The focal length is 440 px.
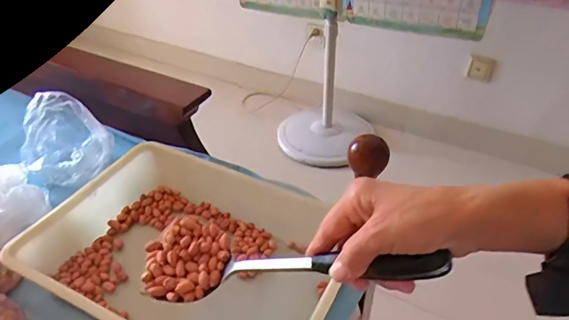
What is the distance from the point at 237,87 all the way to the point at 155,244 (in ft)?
5.220

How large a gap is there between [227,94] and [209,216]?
1411 mm

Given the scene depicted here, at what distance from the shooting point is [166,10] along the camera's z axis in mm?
2042

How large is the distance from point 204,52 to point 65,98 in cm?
135.2

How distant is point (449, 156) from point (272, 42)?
848 mm

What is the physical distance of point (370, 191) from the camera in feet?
1.106

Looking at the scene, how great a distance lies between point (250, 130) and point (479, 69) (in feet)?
3.232

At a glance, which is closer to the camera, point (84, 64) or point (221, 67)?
point (84, 64)

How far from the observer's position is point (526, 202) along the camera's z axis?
29.3 centimetres

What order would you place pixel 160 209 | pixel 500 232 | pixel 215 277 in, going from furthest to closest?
pixel 160 209 > pixel 215 277 > pixel 500 232

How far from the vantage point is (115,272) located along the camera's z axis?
0.596 meters

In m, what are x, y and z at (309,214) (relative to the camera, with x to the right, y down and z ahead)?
(0.034, 0.075, 0.612)

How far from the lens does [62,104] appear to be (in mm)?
766

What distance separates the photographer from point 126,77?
32.62 inches

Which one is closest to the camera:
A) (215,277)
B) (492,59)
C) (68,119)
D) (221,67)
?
(215,277)

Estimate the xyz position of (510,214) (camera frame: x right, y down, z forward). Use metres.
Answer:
(0.149, 0.036, 0.293)

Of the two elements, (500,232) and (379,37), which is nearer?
(500,232)

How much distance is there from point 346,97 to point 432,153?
0.417 metres

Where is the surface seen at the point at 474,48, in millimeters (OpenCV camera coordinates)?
(648, -381, 1517)

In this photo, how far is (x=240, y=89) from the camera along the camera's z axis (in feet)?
6.591

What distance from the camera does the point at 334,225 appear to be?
36.3cm

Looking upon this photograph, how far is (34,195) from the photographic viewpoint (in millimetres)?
633

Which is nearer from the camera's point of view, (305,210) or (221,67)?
(305,210)
